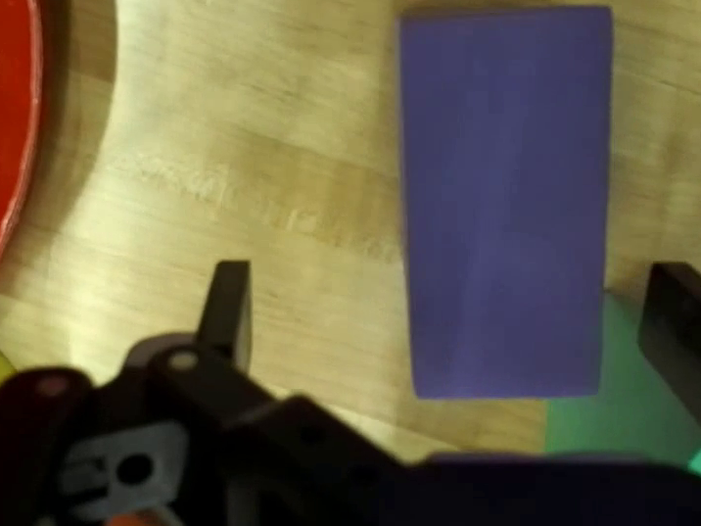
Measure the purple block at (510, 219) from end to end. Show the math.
Physical size ≈ 7.4 cm
Endpoints: (504, 12), (516, 397)
Apparent size = √((516 - 504)² + (397 - 12)²) = 385 px
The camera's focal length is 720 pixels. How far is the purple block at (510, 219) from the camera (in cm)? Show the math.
Distance = focal length · physical size / apparent size = 720 · 7.4 / 385 = 13.8 cm
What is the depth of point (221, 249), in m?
0.224
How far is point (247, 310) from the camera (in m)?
0.138
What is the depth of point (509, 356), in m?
0.141
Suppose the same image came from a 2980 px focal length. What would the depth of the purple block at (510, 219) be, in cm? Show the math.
Distance = focal length · physical size / apparent size = 2980 · 7.4 / 385 = 57.3 cm
